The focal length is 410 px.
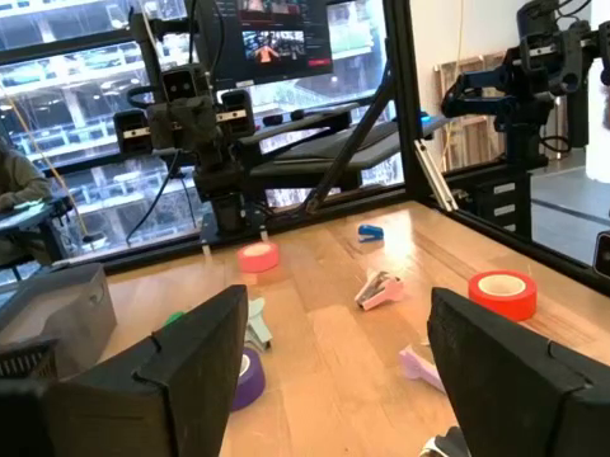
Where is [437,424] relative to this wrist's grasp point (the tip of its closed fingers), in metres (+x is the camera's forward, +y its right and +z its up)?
(0.188, 0.088, -0.123)

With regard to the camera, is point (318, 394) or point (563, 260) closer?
point (318, 394)

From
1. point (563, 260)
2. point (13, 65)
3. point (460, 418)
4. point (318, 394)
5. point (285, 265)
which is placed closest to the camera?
point (460, 418)

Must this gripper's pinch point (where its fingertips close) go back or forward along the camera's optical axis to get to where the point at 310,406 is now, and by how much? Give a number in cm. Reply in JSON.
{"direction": "forward", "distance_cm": 22.9}

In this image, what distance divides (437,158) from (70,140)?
304.3 cm

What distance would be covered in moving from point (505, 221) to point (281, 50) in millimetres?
856

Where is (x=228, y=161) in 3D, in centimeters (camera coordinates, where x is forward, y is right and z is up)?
(70.4, -13.2, 11.4)

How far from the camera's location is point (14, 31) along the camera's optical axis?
109.32 inches

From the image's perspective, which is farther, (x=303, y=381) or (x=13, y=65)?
(x=13, y=65)

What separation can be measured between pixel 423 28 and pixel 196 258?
2838 millimetres

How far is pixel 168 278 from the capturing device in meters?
0.663

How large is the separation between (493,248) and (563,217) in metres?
2.543

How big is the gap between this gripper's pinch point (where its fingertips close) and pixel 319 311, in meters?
0.378

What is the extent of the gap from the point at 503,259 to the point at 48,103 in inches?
131.64

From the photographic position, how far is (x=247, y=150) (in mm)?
1065

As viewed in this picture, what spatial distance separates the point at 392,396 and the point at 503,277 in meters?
0.187

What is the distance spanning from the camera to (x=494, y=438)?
0.251 ft

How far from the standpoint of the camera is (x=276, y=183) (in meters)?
1.039

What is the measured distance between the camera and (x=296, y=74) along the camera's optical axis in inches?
54.06

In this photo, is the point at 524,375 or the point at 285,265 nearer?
the point at 524,375

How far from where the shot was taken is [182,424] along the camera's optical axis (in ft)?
0.209

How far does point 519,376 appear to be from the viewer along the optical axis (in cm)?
6.9

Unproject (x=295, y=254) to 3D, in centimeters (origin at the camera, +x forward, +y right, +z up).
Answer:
(66.1, -1.6, -4.2)

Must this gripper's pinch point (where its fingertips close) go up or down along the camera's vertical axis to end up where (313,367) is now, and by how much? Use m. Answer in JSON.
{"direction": "down", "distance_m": 0.111}

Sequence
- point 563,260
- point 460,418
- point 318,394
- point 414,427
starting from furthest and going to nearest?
point 563,260 → point 318,394 → point 414,427 → point 460,418

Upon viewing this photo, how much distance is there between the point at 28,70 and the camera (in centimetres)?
285.3

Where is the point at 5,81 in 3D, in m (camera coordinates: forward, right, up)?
(2.830, -2.103, 1.031)
